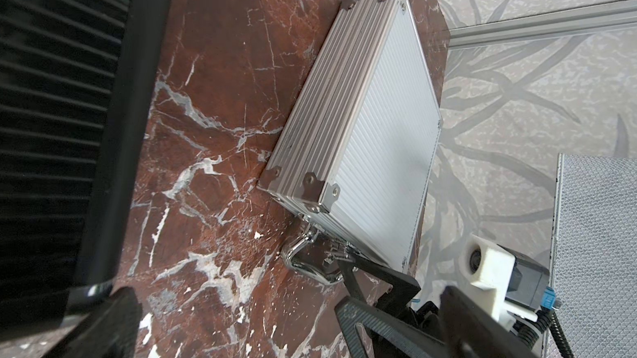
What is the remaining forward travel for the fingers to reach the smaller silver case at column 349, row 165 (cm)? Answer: 11.2
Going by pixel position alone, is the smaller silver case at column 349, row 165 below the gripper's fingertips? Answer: No
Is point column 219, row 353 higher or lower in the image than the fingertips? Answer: Lower
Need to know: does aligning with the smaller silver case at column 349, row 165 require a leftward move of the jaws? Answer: No
